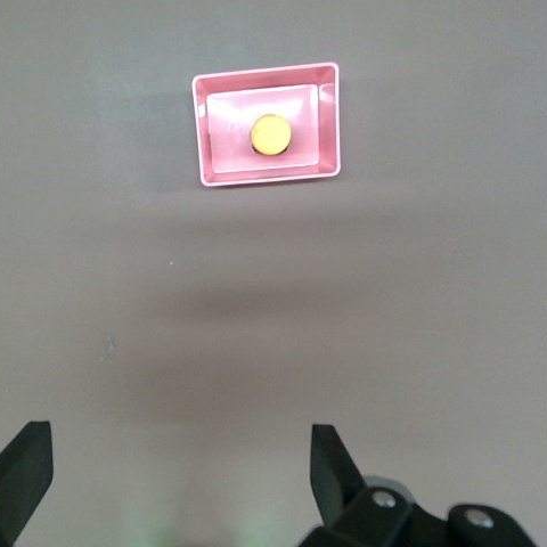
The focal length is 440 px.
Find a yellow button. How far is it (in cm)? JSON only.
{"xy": [271, 130], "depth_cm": 43.2}
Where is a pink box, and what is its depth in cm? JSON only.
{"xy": [301, 94], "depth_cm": 49.6}
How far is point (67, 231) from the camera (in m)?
0.552
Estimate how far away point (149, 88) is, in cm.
50.5
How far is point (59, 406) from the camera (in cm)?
62.0
